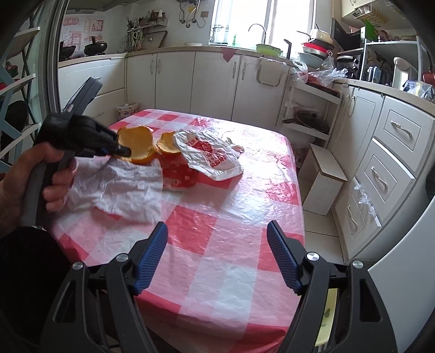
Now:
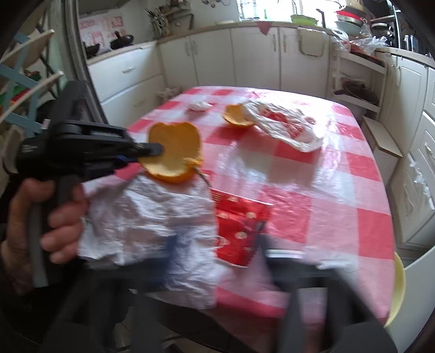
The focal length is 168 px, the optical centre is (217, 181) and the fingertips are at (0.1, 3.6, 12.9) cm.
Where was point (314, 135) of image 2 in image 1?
[236, 163]
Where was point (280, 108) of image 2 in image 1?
[208, 137]
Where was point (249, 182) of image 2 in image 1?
[165, 202]
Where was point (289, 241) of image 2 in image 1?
[189, 252]
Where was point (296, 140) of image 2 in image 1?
[215, 168]
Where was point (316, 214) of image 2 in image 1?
[218, 231]
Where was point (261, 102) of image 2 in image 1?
[193, 131]
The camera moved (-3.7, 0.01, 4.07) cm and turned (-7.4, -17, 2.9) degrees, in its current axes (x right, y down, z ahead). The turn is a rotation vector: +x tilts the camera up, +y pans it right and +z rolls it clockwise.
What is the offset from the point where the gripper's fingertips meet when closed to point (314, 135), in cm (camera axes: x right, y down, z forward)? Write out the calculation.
Same point in image 1: (236, 163)
Lens distortion: too large to triangulate
Depth ~ 20.9 cm
Right of the camera ~ 14.3 cm
Down from the camera ~ -6.8 cm
From the fingertips = (right, down, depth) - fingertips = (14.3, -6.8, 20.9) - (0.1, 3.6, 12.9) = (14.2, -10.4, 8.0) cm
Would the fingertips close on that exact spot? no
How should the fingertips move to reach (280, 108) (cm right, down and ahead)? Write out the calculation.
Same point in image 1: (208, 137)
Lens distortion: too large to triangulate
Depth ~ 24.2 cm
Right of the camera ~ 10.3 cm
Down from the camera ~ -12.1 cm
From the fingertips = (right, down, depth) - fingertips = (10.3, -12.1, 24.2) - (0.1, 3.6, 12.9) = (10.2, -15.7, 11.3) cm
Would the fingertips close on that exact spot? no
